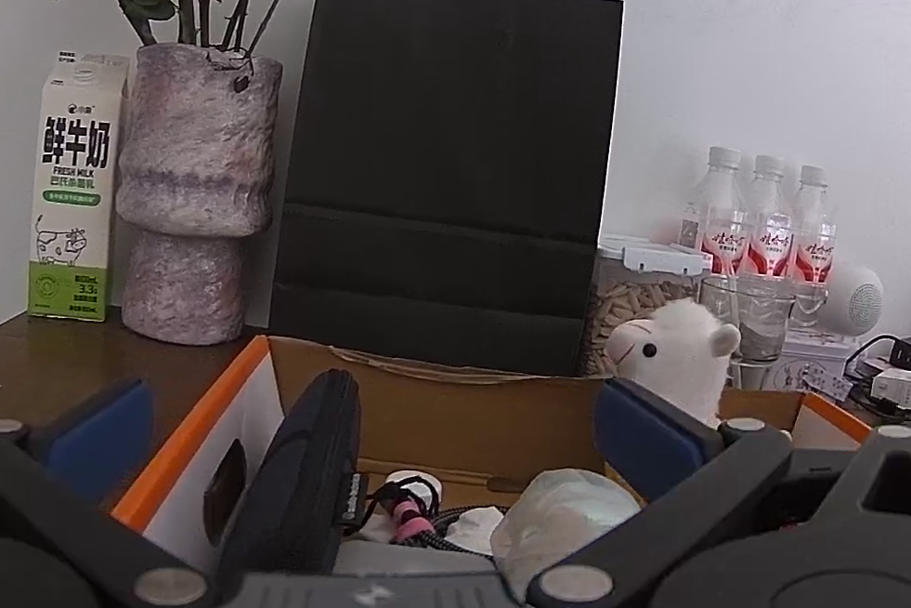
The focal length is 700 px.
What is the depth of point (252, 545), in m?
0.183
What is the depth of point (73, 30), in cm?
63.6
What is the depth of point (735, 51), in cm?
64.8
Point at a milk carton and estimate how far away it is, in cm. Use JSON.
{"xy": [74, 204], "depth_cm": 55.5}
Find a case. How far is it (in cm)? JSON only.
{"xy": [306, 482], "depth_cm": 21.0}
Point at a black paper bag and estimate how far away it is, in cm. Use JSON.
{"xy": [446, 166], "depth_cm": 54.3}
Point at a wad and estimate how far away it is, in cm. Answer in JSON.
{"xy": [576, 510], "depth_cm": 19.9}
